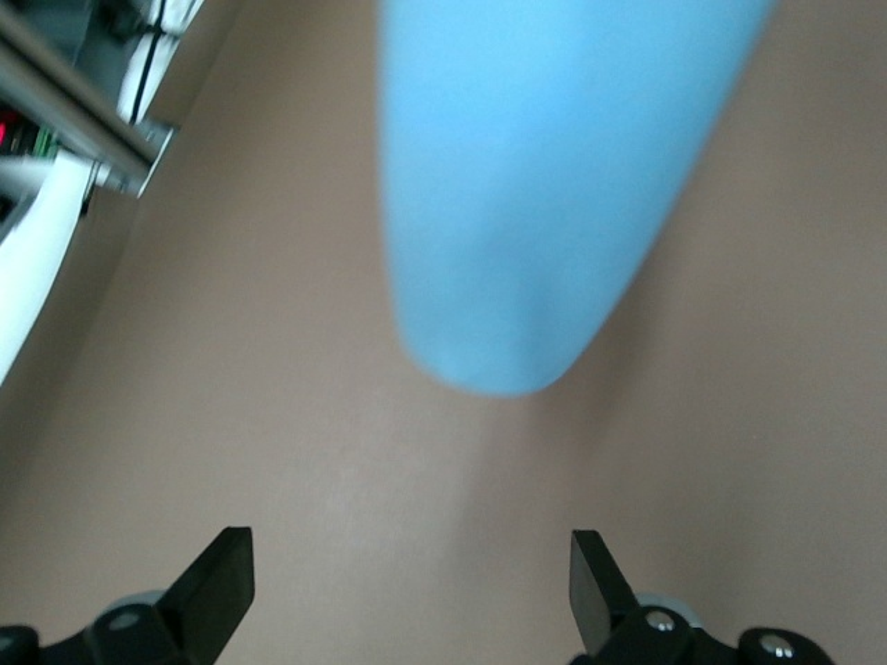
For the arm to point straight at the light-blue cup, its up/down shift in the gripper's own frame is 5.0 inches up.
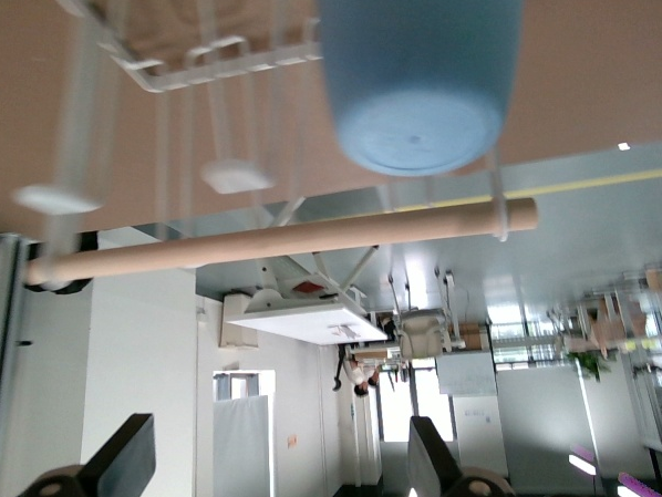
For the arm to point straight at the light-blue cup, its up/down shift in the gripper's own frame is 5.1 inches up.
